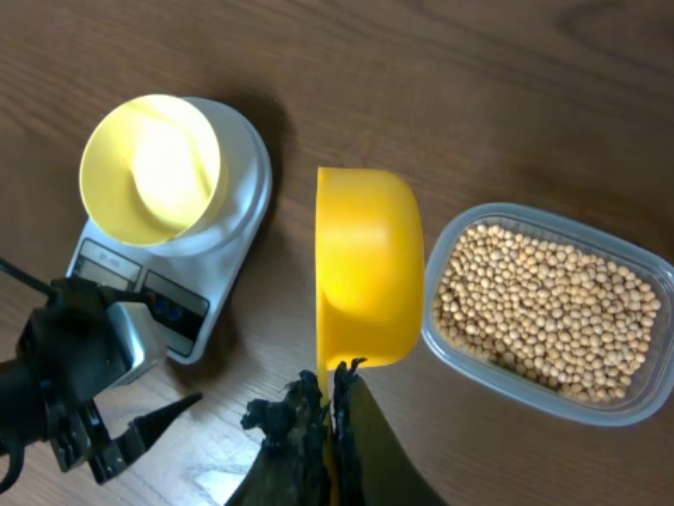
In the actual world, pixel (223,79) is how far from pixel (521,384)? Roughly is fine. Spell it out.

Thirty-six centimetres.

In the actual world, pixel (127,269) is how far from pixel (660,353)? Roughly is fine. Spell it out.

Forty-one centimetres.

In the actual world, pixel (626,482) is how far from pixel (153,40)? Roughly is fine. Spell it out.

Fifty-six centimetres.

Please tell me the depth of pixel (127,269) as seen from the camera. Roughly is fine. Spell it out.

Forty centimetres.

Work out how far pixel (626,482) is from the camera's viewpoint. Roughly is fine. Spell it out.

Thirty-five centimetres.

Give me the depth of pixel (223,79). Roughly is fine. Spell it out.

Forty-three centimetres.

